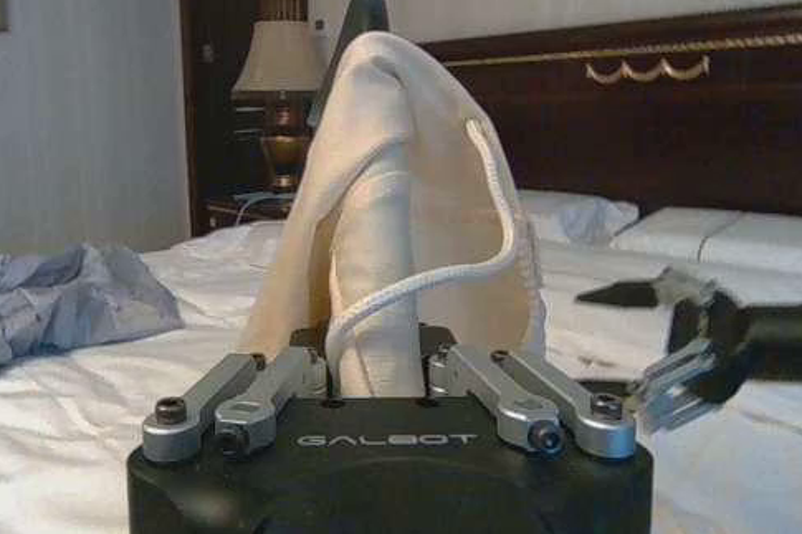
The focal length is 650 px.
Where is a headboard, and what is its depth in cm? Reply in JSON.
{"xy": [716, 109], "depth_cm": 172.4}
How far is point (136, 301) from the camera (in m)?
1.15
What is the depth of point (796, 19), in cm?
156.3
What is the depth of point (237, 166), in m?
3.89
